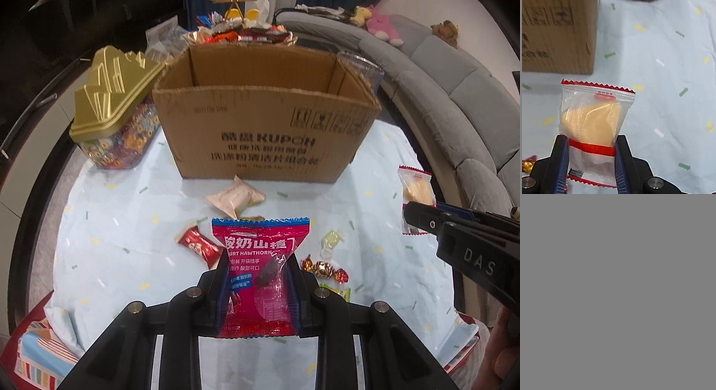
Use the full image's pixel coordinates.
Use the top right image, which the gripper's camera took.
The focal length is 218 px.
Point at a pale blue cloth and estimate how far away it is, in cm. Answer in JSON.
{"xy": [686, 59], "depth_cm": 28.7}
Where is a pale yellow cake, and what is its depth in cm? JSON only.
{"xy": [593, 118], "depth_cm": 12.2}
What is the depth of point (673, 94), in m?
0.267
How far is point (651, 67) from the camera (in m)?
0.284
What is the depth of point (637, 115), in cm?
25.9
